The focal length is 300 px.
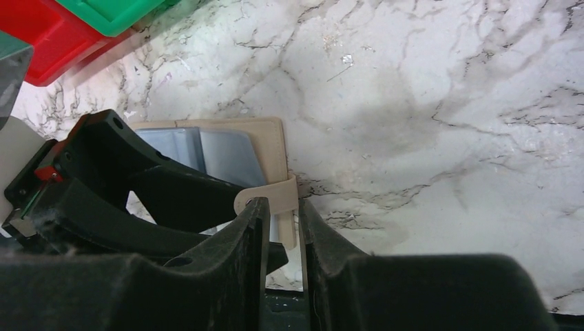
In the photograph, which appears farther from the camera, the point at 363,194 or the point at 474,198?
the point at 363,194

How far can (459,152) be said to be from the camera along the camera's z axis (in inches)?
6.45

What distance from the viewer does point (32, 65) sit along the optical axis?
0.823ft

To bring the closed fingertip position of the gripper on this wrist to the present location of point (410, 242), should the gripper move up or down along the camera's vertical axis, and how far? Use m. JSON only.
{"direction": "down", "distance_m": 0.029}

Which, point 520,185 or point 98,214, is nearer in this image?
point 98,214

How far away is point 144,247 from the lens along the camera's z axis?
0.127 m

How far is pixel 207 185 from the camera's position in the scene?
19.7 centimetres

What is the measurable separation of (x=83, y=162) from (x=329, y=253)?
13.9 centimetres

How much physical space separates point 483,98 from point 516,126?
2.1 centimetres

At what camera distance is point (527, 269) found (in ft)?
0.542

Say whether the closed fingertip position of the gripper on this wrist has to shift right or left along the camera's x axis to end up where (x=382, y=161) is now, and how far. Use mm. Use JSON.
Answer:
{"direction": "right", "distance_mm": 60}

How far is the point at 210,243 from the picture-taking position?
89mm

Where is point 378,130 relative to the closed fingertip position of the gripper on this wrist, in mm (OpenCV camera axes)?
(56, -41, 31)

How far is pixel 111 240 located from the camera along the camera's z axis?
116 mm

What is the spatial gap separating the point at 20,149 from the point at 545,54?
24.4 cm

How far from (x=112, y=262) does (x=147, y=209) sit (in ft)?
0.587

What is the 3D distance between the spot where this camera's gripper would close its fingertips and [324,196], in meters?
0.066

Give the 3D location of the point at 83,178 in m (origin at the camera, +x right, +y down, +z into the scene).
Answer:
(-0.104, 0.006, 0.146)

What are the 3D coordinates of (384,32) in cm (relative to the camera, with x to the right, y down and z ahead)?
(5.0, -7.4, 16.4)

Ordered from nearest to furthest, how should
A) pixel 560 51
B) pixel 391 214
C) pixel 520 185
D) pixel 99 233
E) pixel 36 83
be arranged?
pixel 99 233, pixel 560 51, pixel 520 185, pixel 391 214, pixel 36 83

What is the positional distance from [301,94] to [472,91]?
0.098 meters

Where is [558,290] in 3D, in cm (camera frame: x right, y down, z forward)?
(14.4, 6.7, 16.2)

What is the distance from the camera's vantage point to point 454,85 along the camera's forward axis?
0.513ft

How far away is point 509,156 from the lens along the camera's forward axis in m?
0.154

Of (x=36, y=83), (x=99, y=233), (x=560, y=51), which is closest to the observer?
(x=99, y=233)

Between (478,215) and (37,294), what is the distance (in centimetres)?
19.1

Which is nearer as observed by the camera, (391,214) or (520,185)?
(520,185)
